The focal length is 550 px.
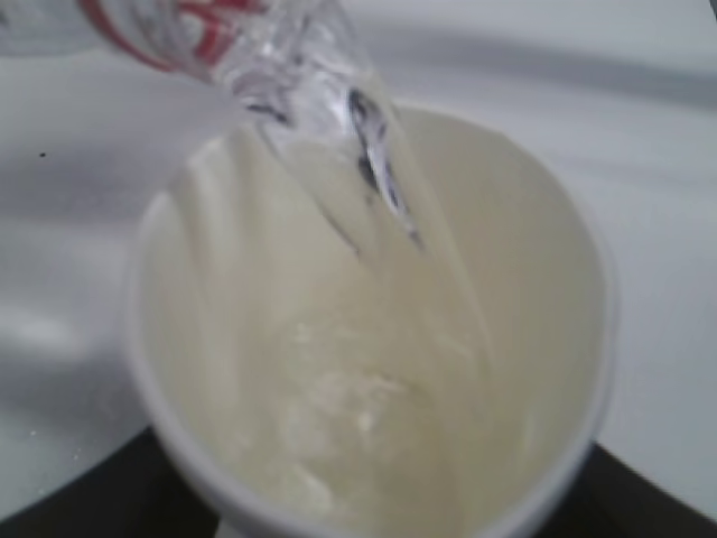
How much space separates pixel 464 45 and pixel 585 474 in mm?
321

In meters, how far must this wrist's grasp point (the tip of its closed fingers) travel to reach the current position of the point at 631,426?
0.121

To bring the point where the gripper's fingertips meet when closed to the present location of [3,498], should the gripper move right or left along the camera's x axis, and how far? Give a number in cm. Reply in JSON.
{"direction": "left", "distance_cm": 10.6}

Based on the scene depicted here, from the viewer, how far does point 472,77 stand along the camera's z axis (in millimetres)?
331

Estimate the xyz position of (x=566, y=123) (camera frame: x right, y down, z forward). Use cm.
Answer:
(11.4, -7.3, 30.9)

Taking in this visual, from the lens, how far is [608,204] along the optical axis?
26.9cm

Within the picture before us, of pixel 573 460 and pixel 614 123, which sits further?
pixel 614 123

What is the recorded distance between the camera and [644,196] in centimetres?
27.6

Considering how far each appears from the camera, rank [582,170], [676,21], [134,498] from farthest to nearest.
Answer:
[676,21]
[582,170]
[134,498]

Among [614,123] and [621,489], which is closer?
[621,489]

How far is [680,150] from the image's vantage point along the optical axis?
0.994 ft

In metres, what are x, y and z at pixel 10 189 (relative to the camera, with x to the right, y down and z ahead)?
(-0.152, -0.027, 0.240)

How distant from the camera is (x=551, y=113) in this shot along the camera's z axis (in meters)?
0.315

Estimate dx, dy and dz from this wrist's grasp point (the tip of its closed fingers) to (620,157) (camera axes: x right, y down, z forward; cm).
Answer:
(13.5, -8.3, 17.4)

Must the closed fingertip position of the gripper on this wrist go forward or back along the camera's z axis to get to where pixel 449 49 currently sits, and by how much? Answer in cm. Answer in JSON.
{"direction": "forward", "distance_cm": 22.9}

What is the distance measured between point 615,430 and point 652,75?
254 mm

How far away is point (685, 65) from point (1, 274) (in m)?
0.402

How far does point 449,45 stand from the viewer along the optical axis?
1.155 feet

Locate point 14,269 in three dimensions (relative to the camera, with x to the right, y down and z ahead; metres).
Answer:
(-0.133, 0.006, 0.212)

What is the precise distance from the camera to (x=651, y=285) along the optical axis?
0.781 feet

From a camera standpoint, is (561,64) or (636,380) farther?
(561,64)

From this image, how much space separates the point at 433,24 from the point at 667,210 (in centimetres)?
19.2

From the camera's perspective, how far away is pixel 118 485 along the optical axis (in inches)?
2.93

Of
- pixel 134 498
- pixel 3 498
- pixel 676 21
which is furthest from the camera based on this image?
pixel 676 21

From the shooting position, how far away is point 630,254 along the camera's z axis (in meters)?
0.248
